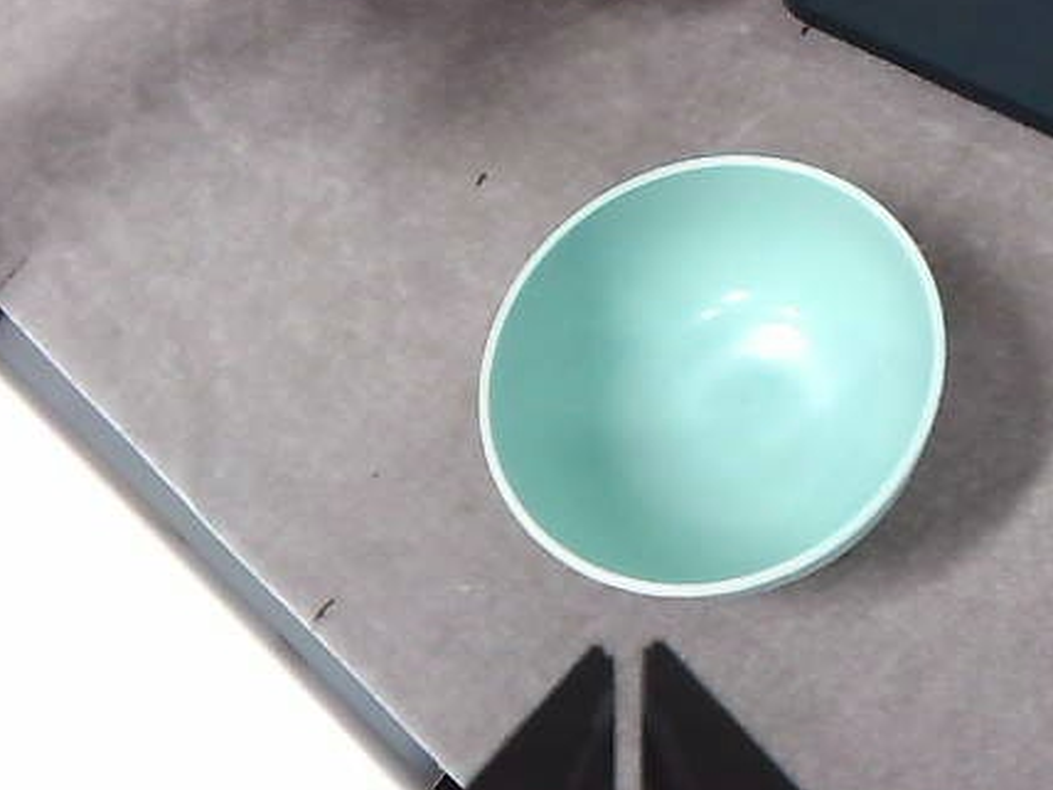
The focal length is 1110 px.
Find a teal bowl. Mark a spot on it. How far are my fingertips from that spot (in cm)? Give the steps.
Where the fingertips would meet: pixel (631, 681), depth ≈ 12.3 cm
Teal bowl: pixel (714, 358), depth ≈ 33.5 cm
Ahead = object depth − fingertip depth = 33.5 − 12.3 = 21.2 cm
Right of the fingertips ≈ 2.7 cm
Down from the fingertips ≈ -4.7 cm
Straight-line distance = √(ahead² + right² + down²) = √(21.2² + 2.7² + (-4.7)²) = 21.9 cm
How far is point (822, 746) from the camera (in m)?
0.29
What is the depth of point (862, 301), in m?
0.31
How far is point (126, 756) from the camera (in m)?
0.35
